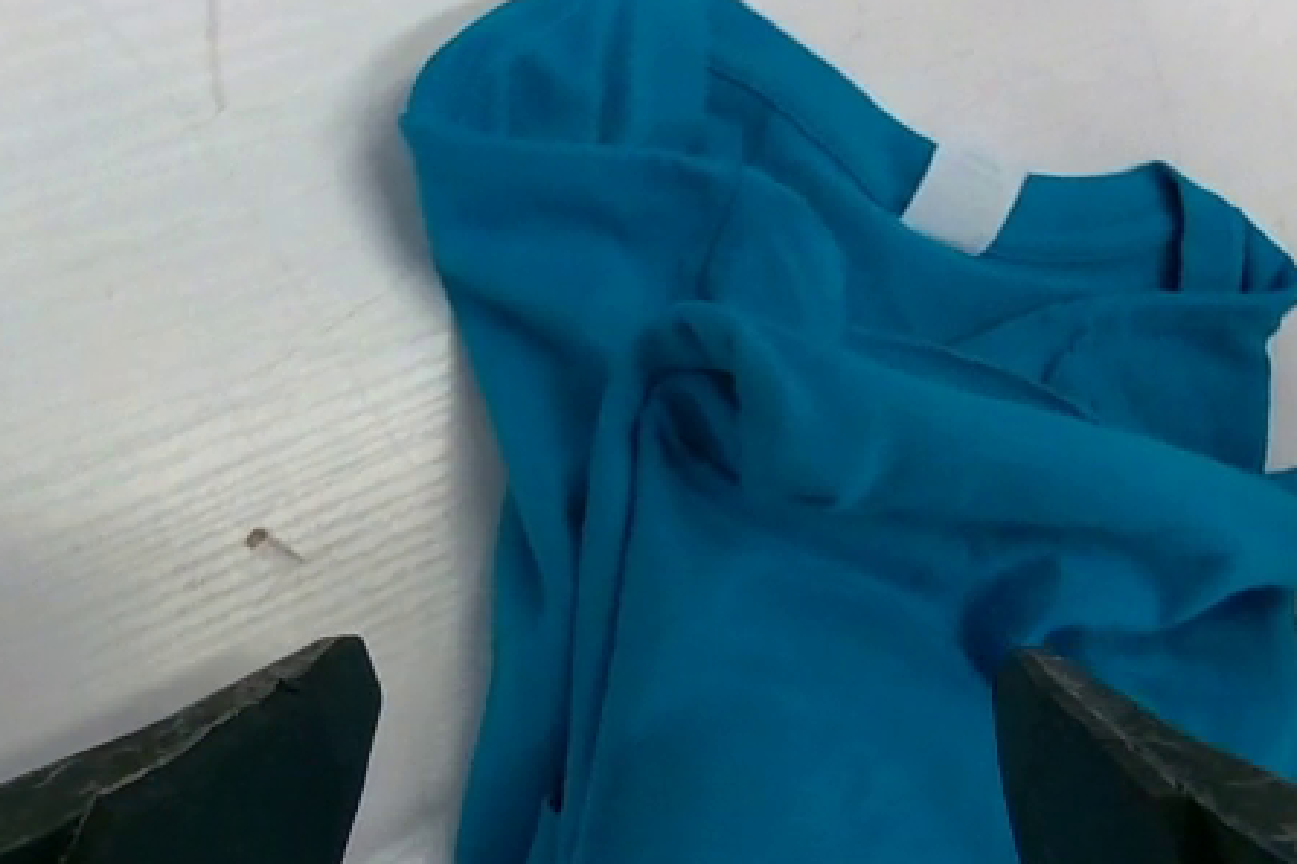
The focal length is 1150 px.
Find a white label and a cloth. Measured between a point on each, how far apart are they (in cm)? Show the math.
White label: at (964, 199), depth ≈ 26.1 cm
Cloth: at (836, 458), depth ≈ 17.3 cm
Gap in the image plane ≈ 7.6 cm
Depth gap = 26.1 - 17.3 = 8.8 cm
Total distance = √(gap in the image plane² + depth gap²) = √(7.6² + 8.8²) = 11.6 cm
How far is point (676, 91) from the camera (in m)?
0.221
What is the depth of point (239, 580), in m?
0.186
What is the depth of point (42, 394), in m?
0.174
